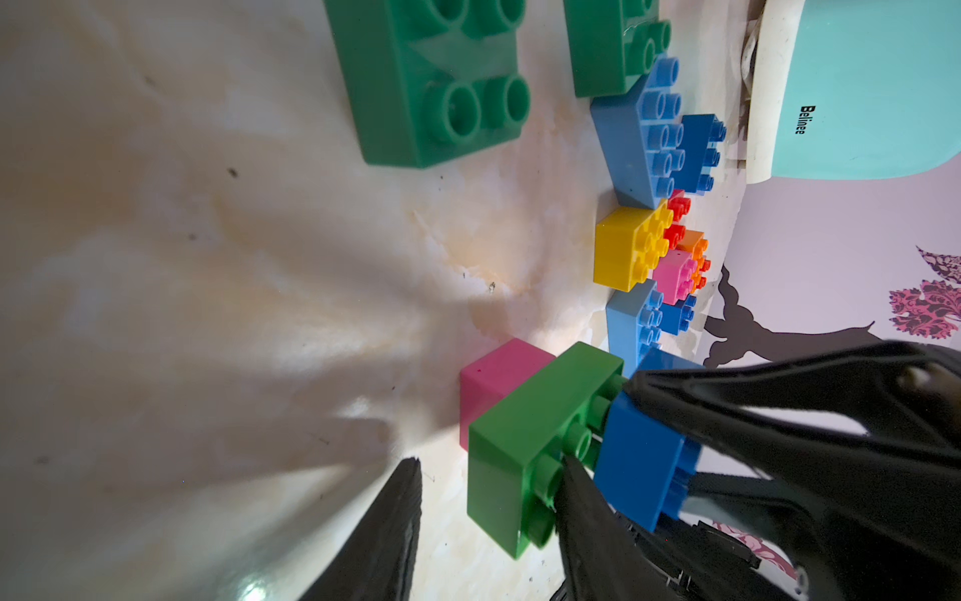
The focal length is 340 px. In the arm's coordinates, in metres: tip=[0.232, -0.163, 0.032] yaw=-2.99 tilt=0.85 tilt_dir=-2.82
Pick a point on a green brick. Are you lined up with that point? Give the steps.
Green brick: pixel (524, 410)
Going straight down, the gripper lands at: (483, 478)
Error right in the picture ~ 0.011 m
Error up in the picture ~ 0.018 m
Picture right, in the arm's axes = (cos(yaw), sin(yaw)) = (cos(-2.99), sin(-2.99)) = (-0.989, -0.151)
Picture up, in the arm's axes = (-sin(yaw), cos(yaw)) = (0.151, -0.989)
Move = error right * picture right + error up * picture up = 0.011 * (-0.989, -0.151) + 0.018 * (0.151, -0.989) = (-0.008, -0.019) m
New position = tip + move = (0.232, -0.163) + (-0.008, -0.019) = (0.224, -0.182) m
Length of the move = sqrt((-0.008)**2 + (-0.019)**2) = 0.021 m
Lined up (within 0.02 m)? 0.021 >= 0.02, so no
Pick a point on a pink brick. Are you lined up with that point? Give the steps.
Pink brick: pixel (495, 373)
Going straight down, the gripper lands at: (483, 478)
Error right in the picture ~ 0.019 m
Error up in the picture ~ 0.017 m
Picture right, in the arm's axes = (cos(yaw), sin(yaw)) = (cos(-2.99), sin(-2.99)) = (-0.989, -0.151)
Picture up, in the arm's axes = (-sin(yaw), cos(yaw)) = (0.151, -0.989)
Move = error right * picture right + error up * picture up = 0.019 * (-0.989, -0.151) + 0.017 * (0.151, -0.989) = (-0.016, -0.020) m
New position = tip + move = (0.232, -0.163) + (-0.016, -0.020) = (0.216, -0.183) m
Length of the move = sqrt((-0.016)**2 + (-0.020)**2) = 0.026 m
Lined up (within 0.02 m)? 0.026 >= 0.02, so no
